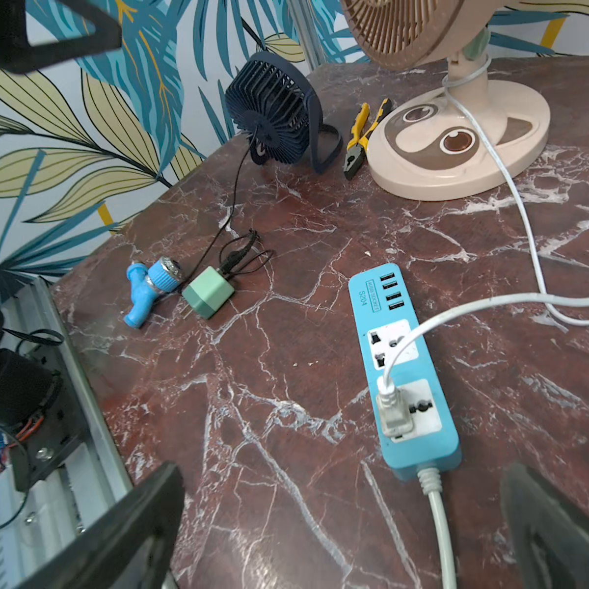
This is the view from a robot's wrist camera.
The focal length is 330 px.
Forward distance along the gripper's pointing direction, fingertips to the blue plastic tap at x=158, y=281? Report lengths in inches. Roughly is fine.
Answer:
12 inches
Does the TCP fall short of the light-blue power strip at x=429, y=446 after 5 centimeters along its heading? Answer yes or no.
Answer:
Yes
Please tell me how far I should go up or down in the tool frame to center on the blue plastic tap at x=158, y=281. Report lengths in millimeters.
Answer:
Down: 88 millimeters
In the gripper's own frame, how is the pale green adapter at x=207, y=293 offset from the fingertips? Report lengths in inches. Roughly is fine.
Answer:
Left: 6 inches, down: 3 inches, forward: 11 inches
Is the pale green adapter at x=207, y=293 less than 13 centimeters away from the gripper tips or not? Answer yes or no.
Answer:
No
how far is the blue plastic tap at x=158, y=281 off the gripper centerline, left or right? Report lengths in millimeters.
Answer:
Left: 232 millimeters
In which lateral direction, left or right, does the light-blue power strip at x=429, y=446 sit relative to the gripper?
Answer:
Right
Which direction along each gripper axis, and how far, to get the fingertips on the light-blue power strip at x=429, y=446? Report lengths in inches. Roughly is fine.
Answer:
Right: 2 inches, down: 3 inches, forward: 3 inches
